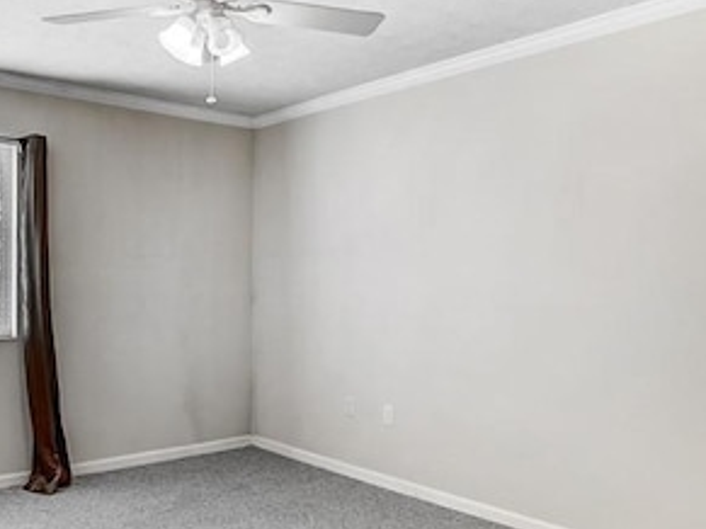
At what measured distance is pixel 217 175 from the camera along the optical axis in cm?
543

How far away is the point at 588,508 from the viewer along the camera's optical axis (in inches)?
148

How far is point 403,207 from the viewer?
4653mm

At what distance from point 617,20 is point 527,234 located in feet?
3.43

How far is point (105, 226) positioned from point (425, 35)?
230 cm

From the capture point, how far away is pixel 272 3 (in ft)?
8.65

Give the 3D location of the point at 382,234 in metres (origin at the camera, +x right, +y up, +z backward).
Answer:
(0.15, 0.18, -4.78)

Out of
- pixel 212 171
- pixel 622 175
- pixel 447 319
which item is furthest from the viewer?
pixel 212 171

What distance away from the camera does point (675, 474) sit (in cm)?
350

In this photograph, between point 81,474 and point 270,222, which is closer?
point 81,474

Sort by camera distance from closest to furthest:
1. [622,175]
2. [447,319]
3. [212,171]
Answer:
[622,175], [447,319], [212,171]

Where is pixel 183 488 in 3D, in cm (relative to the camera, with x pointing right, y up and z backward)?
(-100, -131, -440)

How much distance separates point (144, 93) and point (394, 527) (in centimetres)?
302

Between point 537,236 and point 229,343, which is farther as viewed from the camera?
point 229,343

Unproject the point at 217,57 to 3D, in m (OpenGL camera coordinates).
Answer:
(-0.53, 0.79, -2.96)

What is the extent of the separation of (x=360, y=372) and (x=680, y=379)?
1927mm

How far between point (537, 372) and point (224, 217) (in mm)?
2503

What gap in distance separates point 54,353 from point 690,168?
3447 millimetres

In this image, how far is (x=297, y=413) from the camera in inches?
208

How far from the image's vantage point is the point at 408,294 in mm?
4617

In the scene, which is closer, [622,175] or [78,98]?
[622,175]

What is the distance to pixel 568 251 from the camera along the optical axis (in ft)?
12.8

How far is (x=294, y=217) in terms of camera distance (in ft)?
17.5
